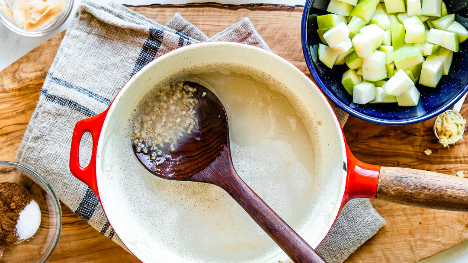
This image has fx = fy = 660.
Input: Estimate the camera's range to the diced green apple at <367, 5>.
Output: approx. 53.4 centimeters
Input: Less than 72 centimeters between the lens and the pan handle at <74, 150>? Reply YES or NO.
Output: YES
Input: camera to pixel <189, 17> distance pls
Output: approx. 57.4 centimeters
Input: What's the 3D distance the diced green apple at <367, 5> to the pan handle at <74, 150>?
Output: approx. 26.3 centimeters
Input: How far do you reckon pixel <187, 79> is from the kitchen towel at <96, 87>?
Output: approx. 8.1 centimeters
Input: Give me the depth of the kitchen towel at <96, 87>.
Output: approx. 55.6 centimeters
Input: Tell me the distance from the viewpoint to pixel <151, 115>.
Output: approx. 53.0 centimeters
Input: how far pixel <136, 178> from pixel <151, 115>
Output: approx. 5.3 centimeters
